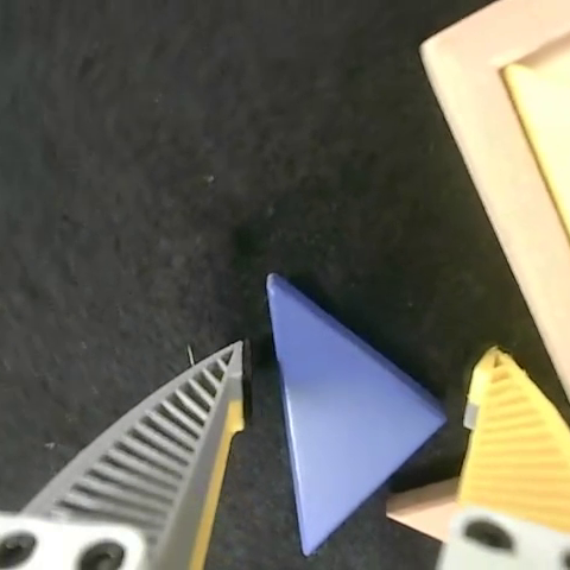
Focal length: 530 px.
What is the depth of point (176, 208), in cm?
12.6
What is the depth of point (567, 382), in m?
0.115
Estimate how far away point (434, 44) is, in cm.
10.2
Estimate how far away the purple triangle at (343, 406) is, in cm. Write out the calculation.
Actual span ≈ 3.4 cm
Opposite edges: (284, 415), (431, 395)
Span in pixels = sqrt((431 - 284)^2 + (415 - 395)^2) = 148 px
Depth = focal length * actual span / span in pixels = 530 * 3.4 / 148 = 12.2 cm
